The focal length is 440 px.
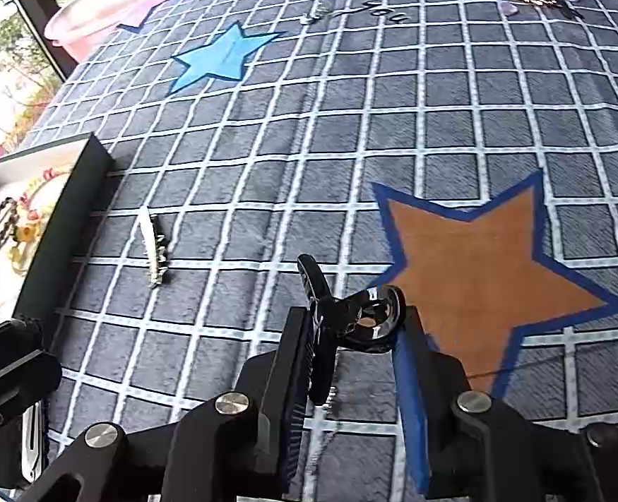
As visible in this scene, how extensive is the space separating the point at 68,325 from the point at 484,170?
0.295 meters

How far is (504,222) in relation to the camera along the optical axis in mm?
224

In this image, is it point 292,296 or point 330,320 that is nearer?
point 330,320

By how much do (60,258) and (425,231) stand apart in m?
0.260

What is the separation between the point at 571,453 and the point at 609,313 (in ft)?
0.500

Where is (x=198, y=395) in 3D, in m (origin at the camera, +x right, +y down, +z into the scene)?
(-0.060, 0.077, 0.218)

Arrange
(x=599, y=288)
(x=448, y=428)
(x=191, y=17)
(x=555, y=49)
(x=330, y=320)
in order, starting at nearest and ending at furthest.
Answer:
(x=448, y=428) → (x=330, y=320) → (x=599, y=288) → (x=555, y=49) → (x=191, y=17)

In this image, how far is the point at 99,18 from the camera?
112.4cm

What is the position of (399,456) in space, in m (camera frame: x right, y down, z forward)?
(0.038, 0.093, 0.177)

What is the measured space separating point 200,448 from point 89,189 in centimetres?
31.7

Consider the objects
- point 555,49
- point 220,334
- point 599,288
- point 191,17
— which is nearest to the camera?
point 599,288

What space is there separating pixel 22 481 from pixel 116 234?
19.5 cm

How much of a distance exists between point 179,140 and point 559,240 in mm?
292

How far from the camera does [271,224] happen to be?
0.873 feet

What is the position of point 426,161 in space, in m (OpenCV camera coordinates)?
(0.074, -0.056, 0.263)

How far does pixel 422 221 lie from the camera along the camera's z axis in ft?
0.787

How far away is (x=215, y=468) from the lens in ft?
0.213

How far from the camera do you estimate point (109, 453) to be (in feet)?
0.224

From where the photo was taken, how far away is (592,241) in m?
0.202

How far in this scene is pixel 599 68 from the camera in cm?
26.8

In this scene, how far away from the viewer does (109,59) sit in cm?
49.5

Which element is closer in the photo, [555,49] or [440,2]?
[555,49]

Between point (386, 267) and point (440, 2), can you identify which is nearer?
point (386, 267)
